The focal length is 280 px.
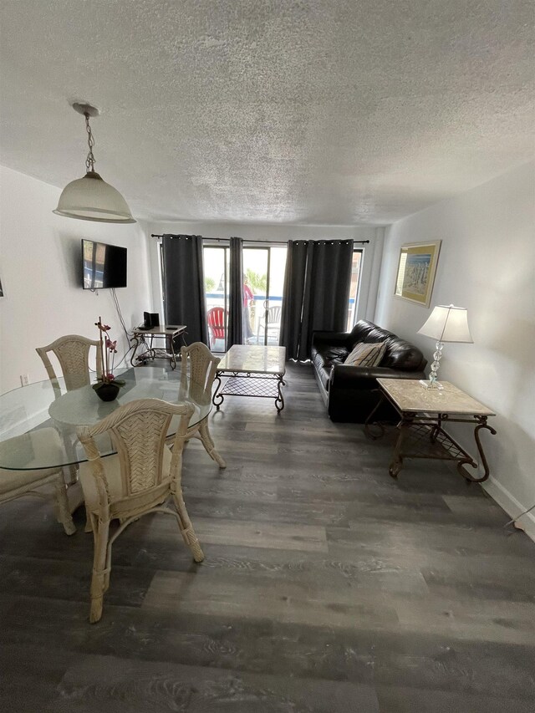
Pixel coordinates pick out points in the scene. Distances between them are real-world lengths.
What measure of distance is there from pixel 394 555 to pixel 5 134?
11.9ft

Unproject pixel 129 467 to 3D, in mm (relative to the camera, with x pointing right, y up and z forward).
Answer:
(-640, -514, 1317)

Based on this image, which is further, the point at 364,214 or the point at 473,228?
the point at 364,214

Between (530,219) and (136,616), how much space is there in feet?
11.0

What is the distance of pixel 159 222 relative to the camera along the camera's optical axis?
16.9 ft

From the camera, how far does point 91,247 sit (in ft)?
11.6

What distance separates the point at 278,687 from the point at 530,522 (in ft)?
5.92

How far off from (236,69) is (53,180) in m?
2.71

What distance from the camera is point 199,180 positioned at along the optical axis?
8.78ft

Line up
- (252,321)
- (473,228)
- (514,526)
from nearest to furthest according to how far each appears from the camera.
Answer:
(514,526)
(473,228)
(252,321)

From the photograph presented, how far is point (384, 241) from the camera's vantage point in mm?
4938

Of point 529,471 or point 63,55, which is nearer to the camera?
point 63,55

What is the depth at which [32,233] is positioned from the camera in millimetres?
2822

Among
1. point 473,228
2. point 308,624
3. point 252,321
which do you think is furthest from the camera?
point 252,321

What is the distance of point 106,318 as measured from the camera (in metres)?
4.13

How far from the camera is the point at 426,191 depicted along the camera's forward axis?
2809 millimetres

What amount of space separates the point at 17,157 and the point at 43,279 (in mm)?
1109

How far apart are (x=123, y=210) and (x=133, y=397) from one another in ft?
4.01

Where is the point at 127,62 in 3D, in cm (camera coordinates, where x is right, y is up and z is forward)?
(-57, 120, 116)

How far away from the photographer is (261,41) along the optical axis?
1.03 metres

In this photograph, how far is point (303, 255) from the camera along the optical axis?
5.08m

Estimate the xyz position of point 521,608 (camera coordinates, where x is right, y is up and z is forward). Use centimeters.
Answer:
(128, -127, 144)

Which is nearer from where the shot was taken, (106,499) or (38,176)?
(106,499)
